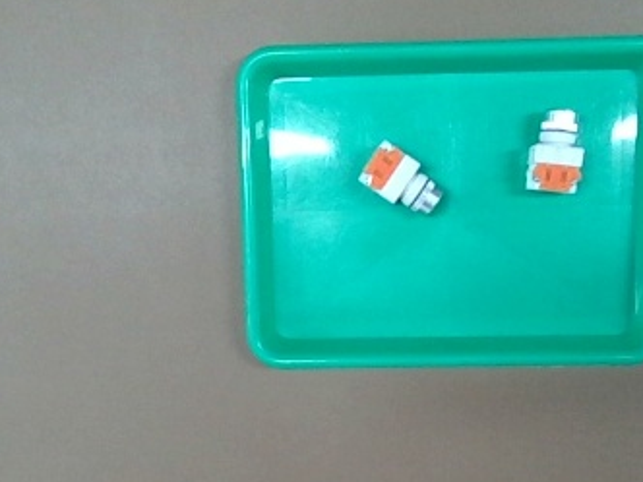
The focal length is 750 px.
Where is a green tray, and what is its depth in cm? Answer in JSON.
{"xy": [516, 275], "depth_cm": 62.1}
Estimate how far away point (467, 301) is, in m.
0.626
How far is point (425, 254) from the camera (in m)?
0.621
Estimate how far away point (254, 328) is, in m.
0.615
